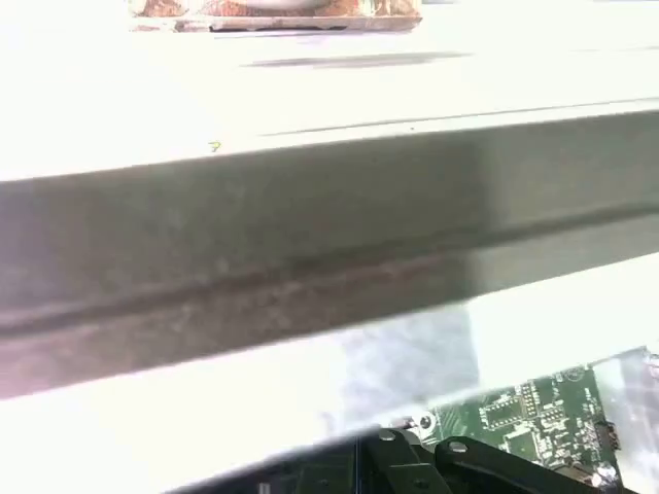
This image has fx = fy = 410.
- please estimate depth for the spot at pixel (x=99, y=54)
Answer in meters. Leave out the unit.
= 0.183
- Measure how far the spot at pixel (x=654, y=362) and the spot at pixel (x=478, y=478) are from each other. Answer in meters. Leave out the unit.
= 0.198
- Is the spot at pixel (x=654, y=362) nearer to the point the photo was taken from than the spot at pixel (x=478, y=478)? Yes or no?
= No.
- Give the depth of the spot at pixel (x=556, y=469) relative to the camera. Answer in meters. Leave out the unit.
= 0.193
